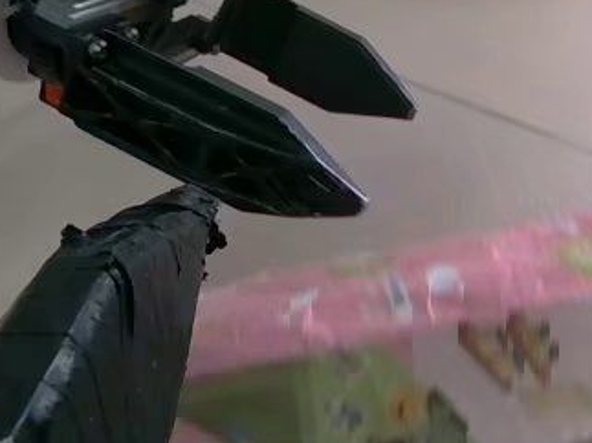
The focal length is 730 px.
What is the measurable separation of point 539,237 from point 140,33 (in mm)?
129

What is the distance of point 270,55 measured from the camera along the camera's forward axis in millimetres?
240

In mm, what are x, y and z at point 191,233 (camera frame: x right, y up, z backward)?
(-13, -1, -97)

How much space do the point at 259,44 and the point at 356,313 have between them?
0.10m

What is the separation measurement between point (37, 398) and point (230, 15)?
0.639ft

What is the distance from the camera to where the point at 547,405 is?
189 millimetres

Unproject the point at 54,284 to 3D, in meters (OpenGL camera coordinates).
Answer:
(-0.023, -0.006, -0.073)

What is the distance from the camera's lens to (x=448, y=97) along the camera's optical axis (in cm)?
33.1

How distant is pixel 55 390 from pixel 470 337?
14.9cm

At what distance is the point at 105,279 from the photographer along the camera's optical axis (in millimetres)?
74

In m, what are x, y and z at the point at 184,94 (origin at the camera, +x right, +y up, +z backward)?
(-0.027, 0.031, -0.176)

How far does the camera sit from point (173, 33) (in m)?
0.22

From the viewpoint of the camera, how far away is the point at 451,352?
194 mm

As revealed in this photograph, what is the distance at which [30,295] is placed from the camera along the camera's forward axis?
7.2cm

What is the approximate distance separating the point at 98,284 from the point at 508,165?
9.75 inches

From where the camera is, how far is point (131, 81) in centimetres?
17.8

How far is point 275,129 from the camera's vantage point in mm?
171

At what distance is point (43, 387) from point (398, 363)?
0.14m
